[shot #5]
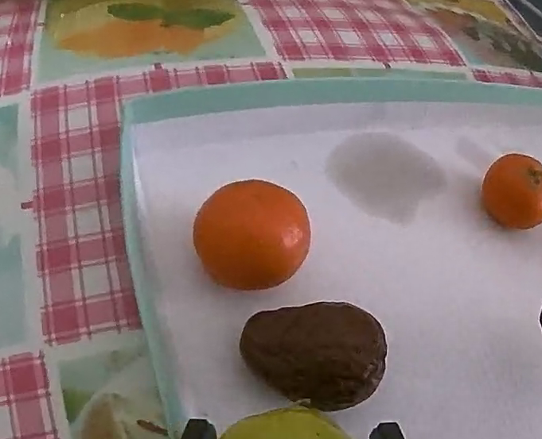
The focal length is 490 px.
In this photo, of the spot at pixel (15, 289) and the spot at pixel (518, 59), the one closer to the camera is the spot at pixel (15, 289).
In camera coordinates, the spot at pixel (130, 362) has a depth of 0.154 metres.
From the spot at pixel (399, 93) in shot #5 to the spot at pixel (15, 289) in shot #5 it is 0.185 metres.
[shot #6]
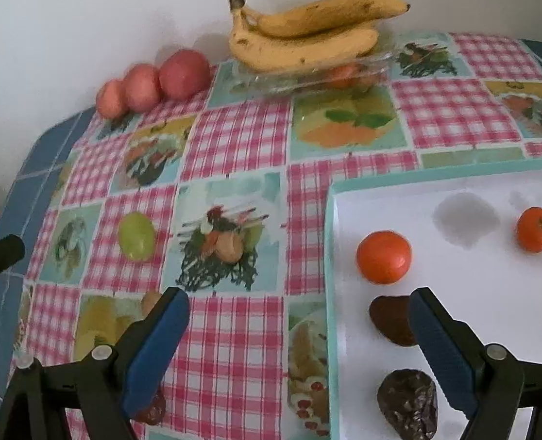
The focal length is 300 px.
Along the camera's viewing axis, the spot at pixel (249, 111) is 0.348 metres out.
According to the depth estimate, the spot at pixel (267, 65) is 0.283 metres from the camera.
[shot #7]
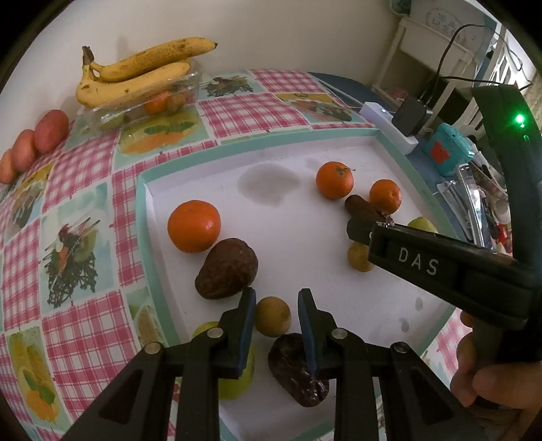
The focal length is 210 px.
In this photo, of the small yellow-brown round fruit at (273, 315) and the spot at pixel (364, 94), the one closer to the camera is the small yellow-brown round fruit at (273, 315).
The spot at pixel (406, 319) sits 0.156 metres from the camera.
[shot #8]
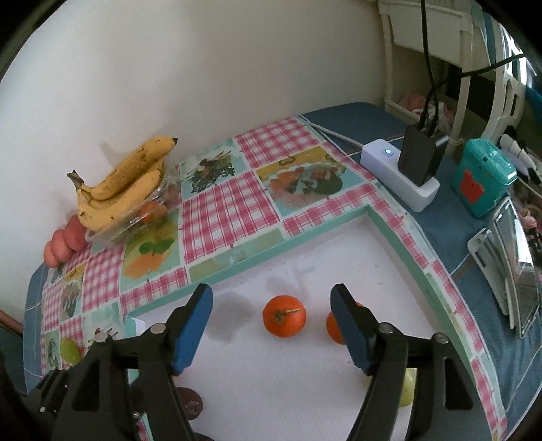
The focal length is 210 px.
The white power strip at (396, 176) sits 0.214 metres from the camera.
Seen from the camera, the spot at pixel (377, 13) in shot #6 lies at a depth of 0.257 metres.
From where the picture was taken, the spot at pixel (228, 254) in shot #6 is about 0.241 metres away.
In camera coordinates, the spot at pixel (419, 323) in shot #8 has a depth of 0.142 metres.
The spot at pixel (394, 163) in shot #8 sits 0.221 metres from the camera.
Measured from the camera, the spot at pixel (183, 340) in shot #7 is 0.116 metres away.
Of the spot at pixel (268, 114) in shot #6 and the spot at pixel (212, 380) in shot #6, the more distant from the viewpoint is the spot at pixel (268, 114) in shot #6.
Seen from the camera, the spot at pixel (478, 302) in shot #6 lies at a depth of 0.173 metres.
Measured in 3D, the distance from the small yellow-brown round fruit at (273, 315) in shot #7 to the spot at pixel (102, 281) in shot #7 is 0.143 metres.
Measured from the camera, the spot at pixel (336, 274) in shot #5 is 0.183 metres away.
